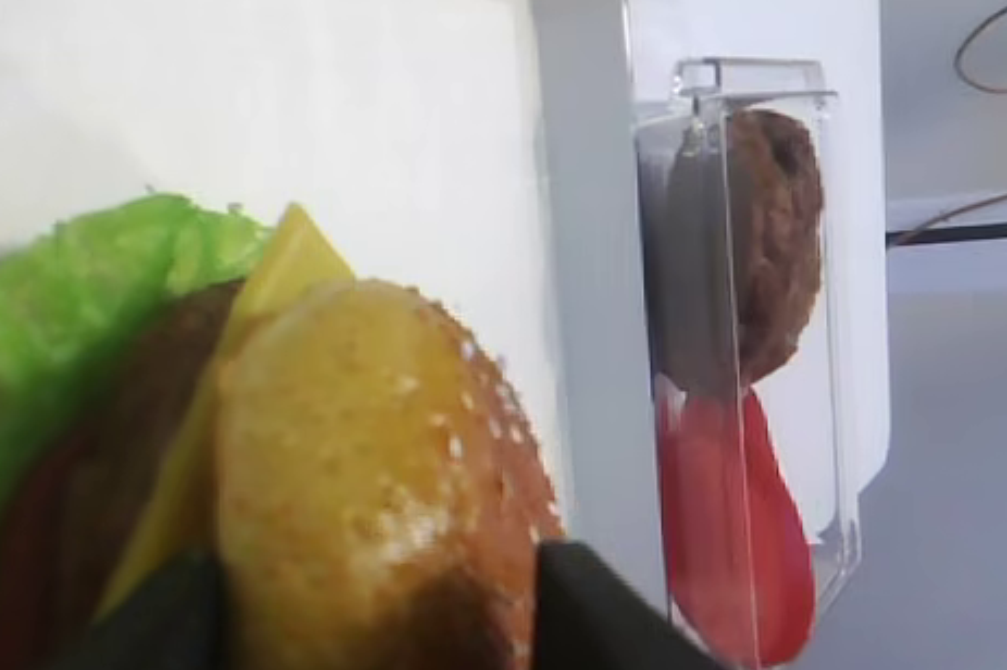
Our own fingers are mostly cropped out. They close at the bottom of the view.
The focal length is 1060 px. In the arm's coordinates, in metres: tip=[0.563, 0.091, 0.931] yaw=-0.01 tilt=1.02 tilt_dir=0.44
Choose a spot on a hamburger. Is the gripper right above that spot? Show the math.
Hamburger: at (327, 599)
Where the gripper would land: (380, 660)
Offset right in the image ≈ -0.018 m
Offset up in the image ≈ 0.010 m
Image right, in the arm's axes = (cos(yaw), sin(yaw)) = (cos(-0.01), sin(-0.01)) = (1.000, -0.010)
Image up, in the arm's axes = (-sin(yaw), cos(yaw)) = (0.010, 1.000)
Move = offset right × image right + offset up × image up = -0.018 × (1.000, -0.010) + 0.010 × (0.010, 1.000) = (-0.018, 0.010) m
New position = tip + move = (0.563, 0.091) + (-0.018, 0.010) = (0.545, 0.101) m
Distance to move = √((-0.018)² + 0.010²) = 0.021 m
Lined up (within 0.02 m)? 0.021 ≥ 0.02, so no
